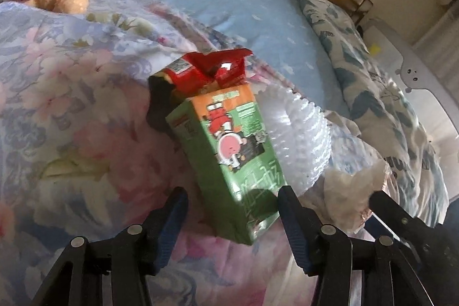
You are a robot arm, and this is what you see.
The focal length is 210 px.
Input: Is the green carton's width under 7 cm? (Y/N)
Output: Y
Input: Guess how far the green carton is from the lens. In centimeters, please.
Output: around 10.5 cm
